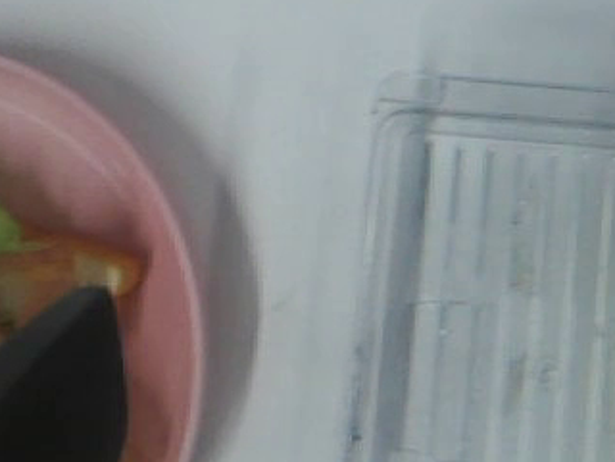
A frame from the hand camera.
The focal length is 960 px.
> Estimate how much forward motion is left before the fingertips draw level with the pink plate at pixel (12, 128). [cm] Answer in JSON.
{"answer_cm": 21.8}
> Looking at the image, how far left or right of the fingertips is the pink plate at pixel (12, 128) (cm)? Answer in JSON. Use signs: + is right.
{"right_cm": -13.1}
